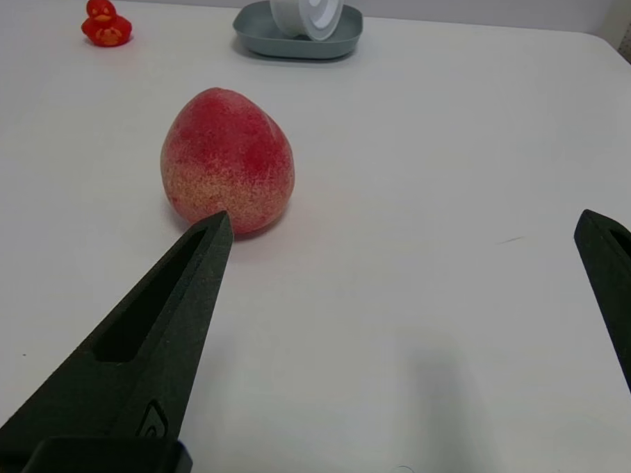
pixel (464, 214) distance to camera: 28.3 cm.
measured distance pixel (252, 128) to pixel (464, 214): 14.3 cm.
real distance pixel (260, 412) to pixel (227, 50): 40.8 cm.
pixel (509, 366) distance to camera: 20.1 cm.
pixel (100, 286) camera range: 24.4 cm.
